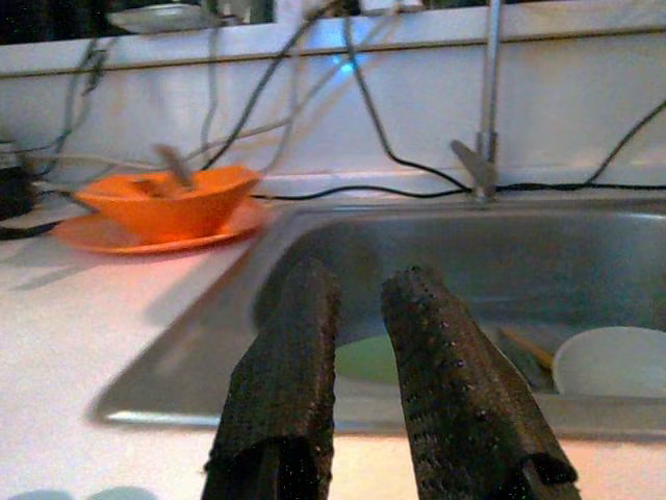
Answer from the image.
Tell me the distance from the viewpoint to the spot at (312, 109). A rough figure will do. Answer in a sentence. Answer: Along the camera's viewing axis, the spot at (312, 109) is 57 cm out.
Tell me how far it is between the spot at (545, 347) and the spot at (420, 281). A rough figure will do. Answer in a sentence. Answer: The spot at (545, 347) and the spot at (420, 281) are 49 cm apart.
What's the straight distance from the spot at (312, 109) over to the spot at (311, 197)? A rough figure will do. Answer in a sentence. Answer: The 3D distance between the spot at (312, 109) and the spot at (311, 197) comes to 12 cm.
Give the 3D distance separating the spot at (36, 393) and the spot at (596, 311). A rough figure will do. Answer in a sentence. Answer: Taking depth into account, the spot at (36, 393) and the spot at (596, 311) are 55 cm apart.
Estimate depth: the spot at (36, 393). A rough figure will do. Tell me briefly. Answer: The spot at (36, 393) is at a depth of 20 cm.
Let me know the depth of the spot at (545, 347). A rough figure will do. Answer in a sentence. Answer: In camera coordinates, the spot at (545, 347) has a depth of 50 cm.
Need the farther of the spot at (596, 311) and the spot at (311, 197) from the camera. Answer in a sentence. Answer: Seen from the camera, of the spot at (596, 311) and the spot at (311, 197) the further one is the spot at (311, 197).
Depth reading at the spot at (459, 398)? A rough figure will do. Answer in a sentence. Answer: The estimated depth of the spot at (459, 398) from the camera is 6 cm.
